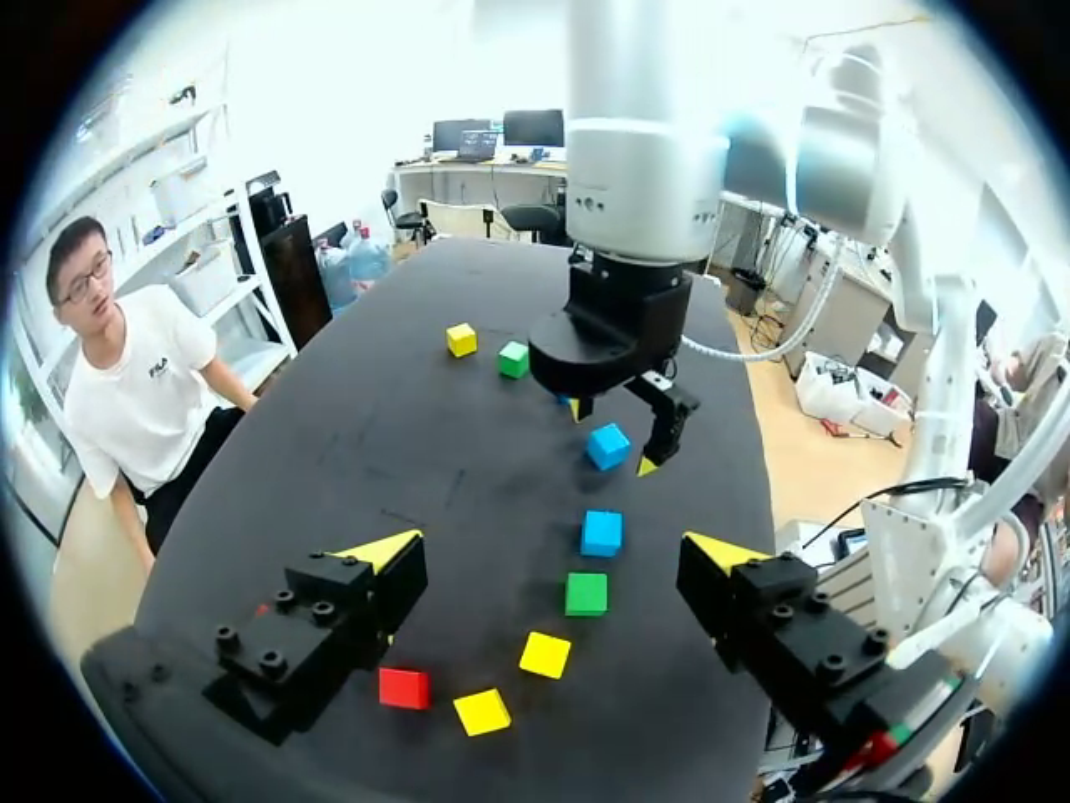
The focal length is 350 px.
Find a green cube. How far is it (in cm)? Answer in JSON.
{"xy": [585, 589], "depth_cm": 24.1}
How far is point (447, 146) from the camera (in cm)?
225.9
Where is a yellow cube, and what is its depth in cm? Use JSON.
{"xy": [544, 656], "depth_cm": 20.4}
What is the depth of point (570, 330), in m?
0.229
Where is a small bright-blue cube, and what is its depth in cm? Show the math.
Position in the image: (607, 447)
Opposite edges: (595, 430), (620, 463)
Apparent size = sqrt((620 - 595)**2 + (463 - 430)**2) = 41 px
Actual size ~ 4.2 cm
Depth = focal length * actual size / apparent size = 350 * 4.2 / 41 = 35.9 cm
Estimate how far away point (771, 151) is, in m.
0.135
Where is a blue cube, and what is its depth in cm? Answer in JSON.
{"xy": [604, 526], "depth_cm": 27.9}
